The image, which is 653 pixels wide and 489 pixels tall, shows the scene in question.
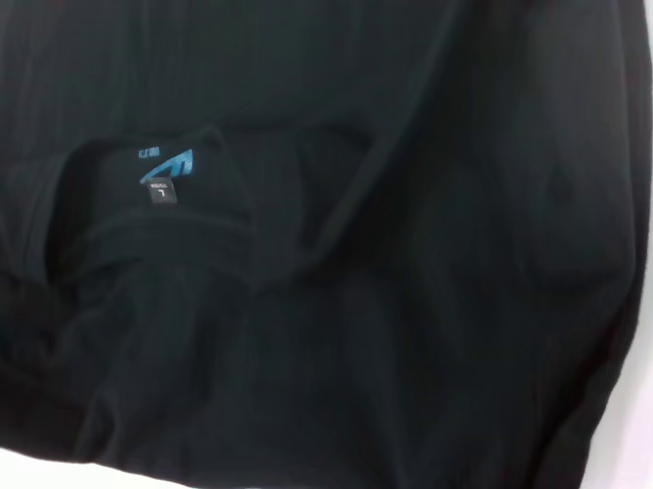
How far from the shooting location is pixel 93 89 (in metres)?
0.410

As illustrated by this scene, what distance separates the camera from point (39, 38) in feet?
1.423

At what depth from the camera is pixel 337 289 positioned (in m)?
0.322

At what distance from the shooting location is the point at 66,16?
422 millimetres

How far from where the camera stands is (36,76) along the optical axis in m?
0.432

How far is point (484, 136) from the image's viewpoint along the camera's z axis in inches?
12.18

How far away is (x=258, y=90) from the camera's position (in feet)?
1.173

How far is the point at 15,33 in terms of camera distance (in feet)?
1.452
